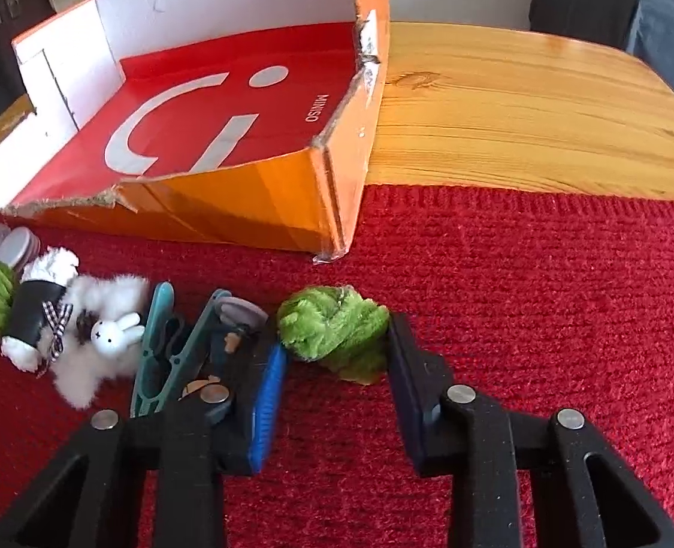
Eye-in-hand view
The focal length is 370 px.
What's the range from the camera to the teal clip @ (157, 357)? Reply in plain English.
The depth of the teal clip @ (157, 357) is 124 mm.
camera to the orange cardboard box @ (241, 205) distance pls
Reply in plain English.
The z-distance from the camera to the orange cardboard box @ (241, 205) is 134 mm.
I want to know how far the spot at (166, 300) is from the camera. Reply in plain English.
The camera sees the spot at (166, 300) at a depth of 137 mm.
I want to know how far the orange cardboard box @ (241, 205) is from the teal clip @ (157, 357). Reply in plain English.
The orange cardboard box @ (241, 205) and the teal clip @ (157, 357) sit about 66 mm from each other.
The white fluffy toy @ (97, 337) is how far from the camera? Reply in plain English.
From where the picture was taken, the white fluffy toy @ (97, 337) is about 125 mm away.
Estimate how far from the lens the spot at (166, 72) is. Reply in plain English.
The spot at (166, 72) appears at a camera distance of 298 mm.
What is the depth value of the spot at (94, 355)? Reply in plain English.
The depth of the spot at (94, 355) is 132 mm.
